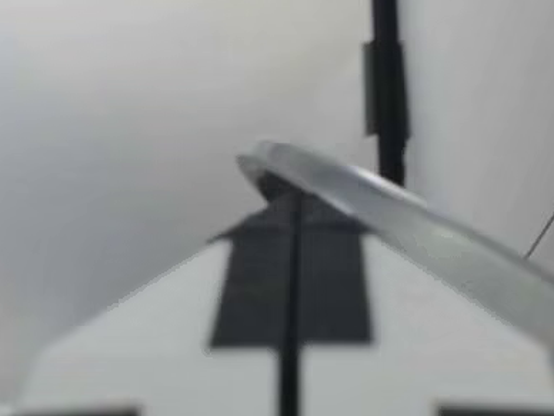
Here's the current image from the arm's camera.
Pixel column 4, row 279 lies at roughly 907 mm from the camera.
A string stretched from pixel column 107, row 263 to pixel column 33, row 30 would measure 227 mm.
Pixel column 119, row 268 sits 875 mm from the camera.
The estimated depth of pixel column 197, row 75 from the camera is 799 mm.
